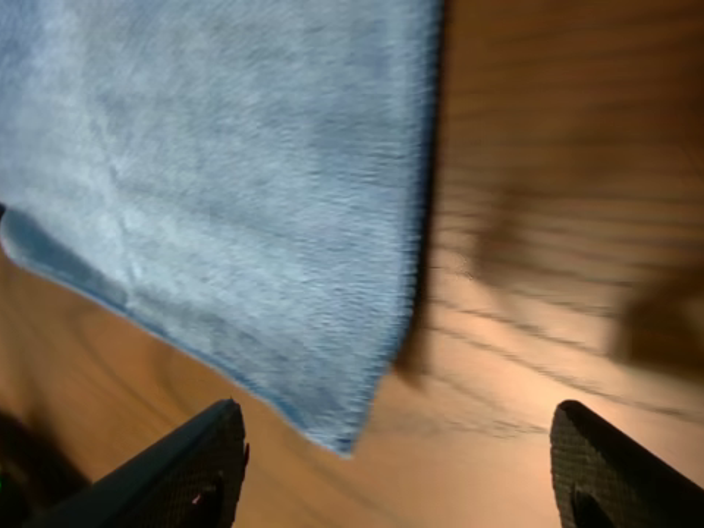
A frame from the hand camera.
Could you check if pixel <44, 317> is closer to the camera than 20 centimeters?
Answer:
no
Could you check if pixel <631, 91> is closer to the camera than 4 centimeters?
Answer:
no
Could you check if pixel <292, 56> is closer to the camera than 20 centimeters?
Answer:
yes
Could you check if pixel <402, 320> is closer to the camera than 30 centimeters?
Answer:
yes
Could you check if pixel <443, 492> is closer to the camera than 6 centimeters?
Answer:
no
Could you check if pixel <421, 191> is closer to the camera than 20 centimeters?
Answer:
yes
